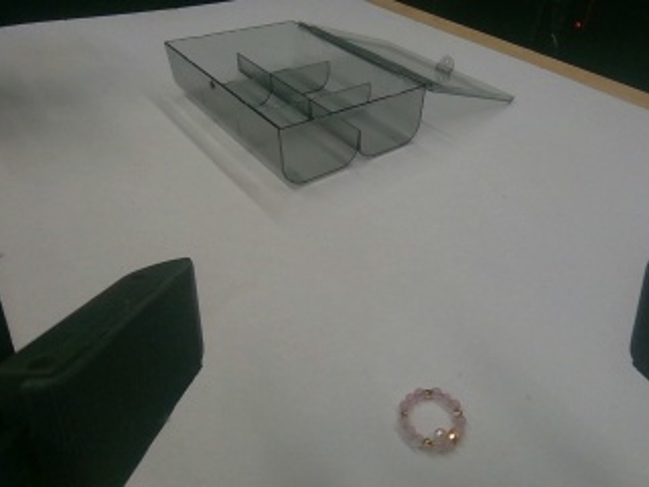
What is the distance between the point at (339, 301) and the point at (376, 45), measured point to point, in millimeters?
Just about 393 millimeters.

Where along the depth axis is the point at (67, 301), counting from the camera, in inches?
Maybe 8.9 inches.

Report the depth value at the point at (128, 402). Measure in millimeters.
It's about 68 millimeters away.

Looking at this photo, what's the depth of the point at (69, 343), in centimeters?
The point at (69, 343) sits about 6.3 centimeters away.

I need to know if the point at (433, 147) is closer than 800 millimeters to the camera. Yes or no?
yes

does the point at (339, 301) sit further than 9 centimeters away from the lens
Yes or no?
yes

